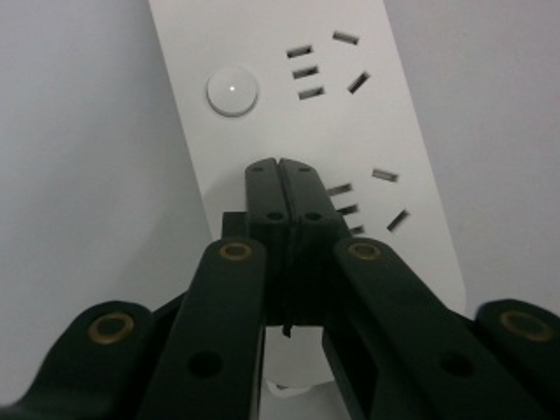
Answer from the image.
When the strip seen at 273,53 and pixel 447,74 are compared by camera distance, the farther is pixel 447,74.
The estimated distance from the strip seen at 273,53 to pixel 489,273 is 112 mm.
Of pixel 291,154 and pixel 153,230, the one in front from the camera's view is pixel 291,154.
